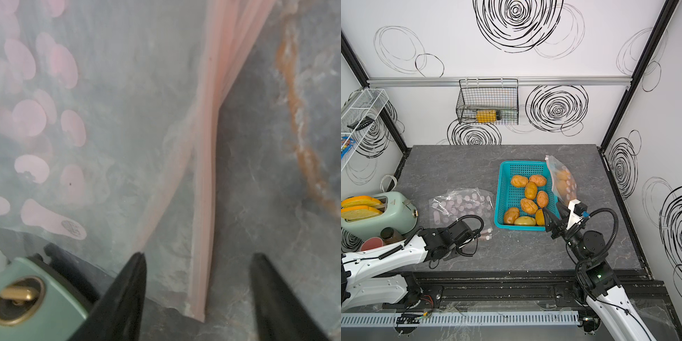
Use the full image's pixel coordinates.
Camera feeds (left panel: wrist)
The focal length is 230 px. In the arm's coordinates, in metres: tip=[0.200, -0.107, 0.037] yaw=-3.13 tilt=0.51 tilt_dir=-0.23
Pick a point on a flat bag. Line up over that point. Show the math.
Flat bag: pixel (119, 72)
Going straight down, the gripper lands at: (228, 221)
Offset right in the picture: about -0.061 m
Offset up in the picture: about 0.069 m
Picture right, in the arm's axes = (cos(yaw), sin(yaw)) = (cos(-3.13), sin(-3.13)) = (-1.000, -0.012)
Picture up, in the arm's axes = (-sin(yaw), cos(yaw)) = (0.012, -1.000)
Move = offset right * picture right + offset up * picture up = -0.061 * (-1.000, -0.012) + 0.069 * (0.012, -1.000) = (0.062, -0.068) m
Target = tip + move = (0.200, -0.107) + (0.062, -0.068) = (0.262, -0.175) m
Length of the move = sqrt(0.062^2 + (-0.068)^2) = 0.092 m
Lined up before the move (within 0.02 m)? 0.092 >= 0.02, so no
